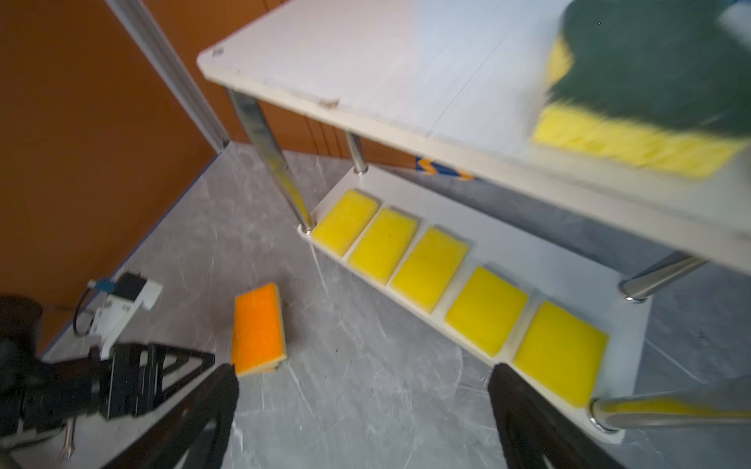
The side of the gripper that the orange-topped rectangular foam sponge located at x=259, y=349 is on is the left.
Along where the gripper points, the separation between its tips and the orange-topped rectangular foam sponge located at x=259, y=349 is 20.9 centimeters.
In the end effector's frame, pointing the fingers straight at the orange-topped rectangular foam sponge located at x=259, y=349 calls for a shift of 15.3 centimeters to the left and 23.5 centimeters down.
